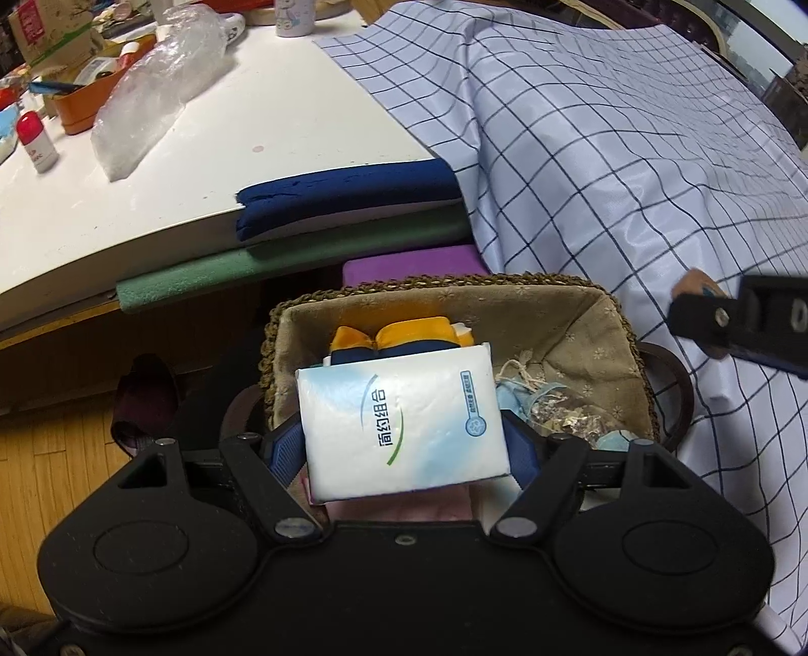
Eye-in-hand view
Operator: Is the breadth of the white tissue pack smaller than 3.4 cm?
A. No
B. Yes
Robot: A. No
Operator: Please estimate the real-world length of the white tissue pack, taking its longest visible dimension.
A. 6.7 cm
B. 3.1 cm
C. 0.6 cm
D. 1.4 cm
Robot: A. 6.7 cm
Operator: Let me know the depth of the white tissue pack.
A. 27.0 cm
B. 2.5 cm
C. 5.6 cm
D. 12.3 cm
Robot: D. 12.3 cm
